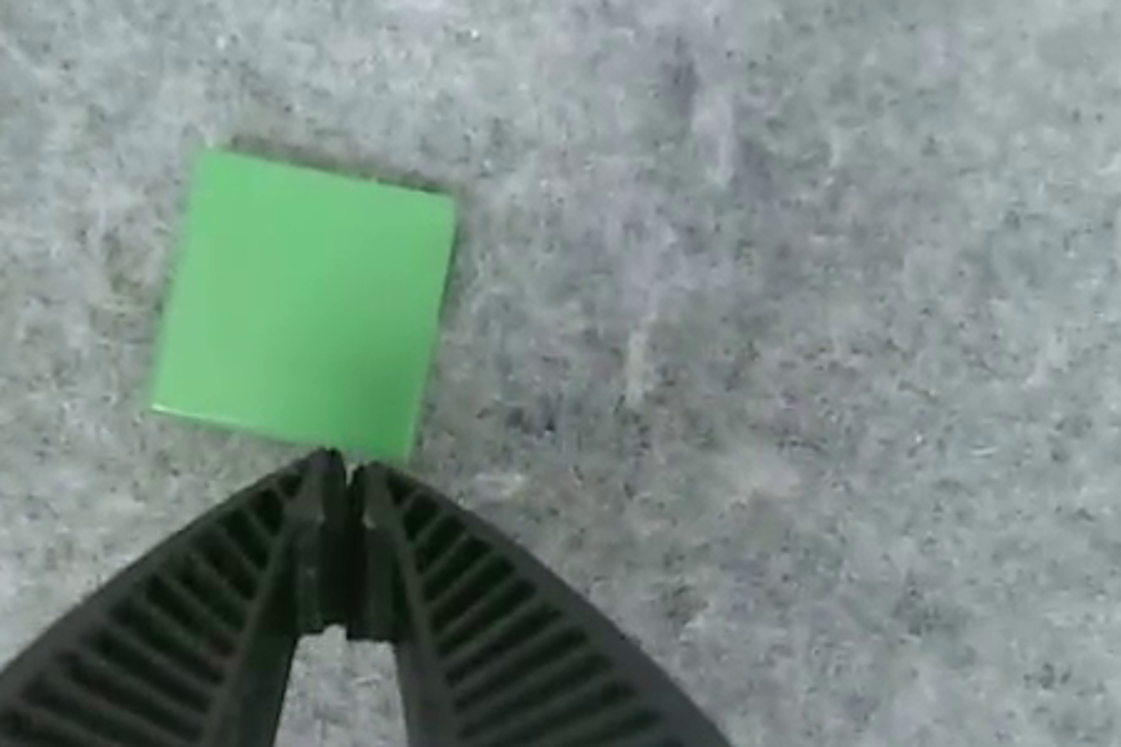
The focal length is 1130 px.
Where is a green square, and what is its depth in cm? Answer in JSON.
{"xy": [307, 307], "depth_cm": 15.0}
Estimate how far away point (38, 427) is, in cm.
14.8
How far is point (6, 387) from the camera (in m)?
0.148
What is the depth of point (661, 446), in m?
0.159
